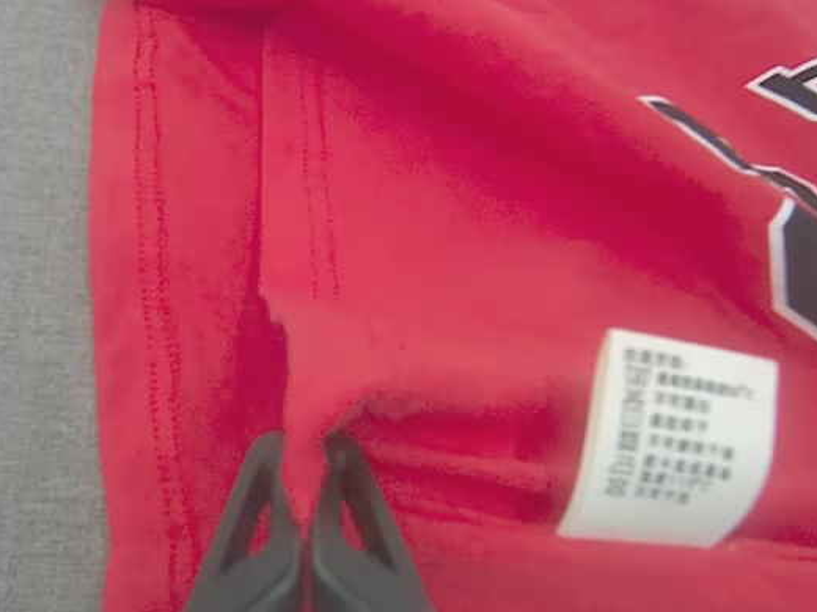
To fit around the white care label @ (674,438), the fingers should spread 2.7cm.
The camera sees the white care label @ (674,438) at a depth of 10.5cm.
